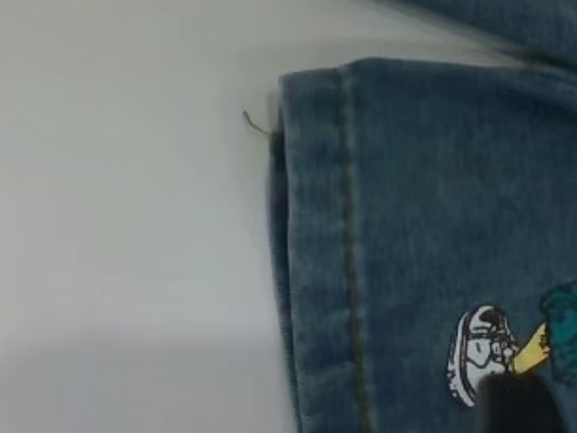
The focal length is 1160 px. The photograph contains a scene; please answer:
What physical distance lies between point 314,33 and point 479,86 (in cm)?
4.5

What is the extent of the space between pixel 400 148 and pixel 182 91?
5.7 cm

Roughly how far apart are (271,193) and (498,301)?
0.063 metres

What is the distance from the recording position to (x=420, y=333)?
28.1 centimetres

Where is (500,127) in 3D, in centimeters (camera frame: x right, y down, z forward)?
(5.4, -2.3, 29.2)

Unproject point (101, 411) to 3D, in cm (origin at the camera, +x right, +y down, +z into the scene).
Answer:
(-4.3, 4.5, 27.3)

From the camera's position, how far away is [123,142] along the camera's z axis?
0.951 ft

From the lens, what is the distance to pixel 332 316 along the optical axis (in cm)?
28.0

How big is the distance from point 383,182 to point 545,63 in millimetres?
53

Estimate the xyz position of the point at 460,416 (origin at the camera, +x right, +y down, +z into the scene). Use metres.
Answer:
(0.041, 0.048, 0.277)

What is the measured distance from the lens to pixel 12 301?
10.86 inches

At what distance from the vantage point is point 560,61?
0.957 feet

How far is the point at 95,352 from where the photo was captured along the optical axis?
0.276 meters

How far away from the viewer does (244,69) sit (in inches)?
11.77

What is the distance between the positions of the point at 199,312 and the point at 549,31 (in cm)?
11.5

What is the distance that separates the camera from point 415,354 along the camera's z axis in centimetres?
28.0

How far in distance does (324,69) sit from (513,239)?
0.065 meters

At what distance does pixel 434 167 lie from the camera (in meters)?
0.289
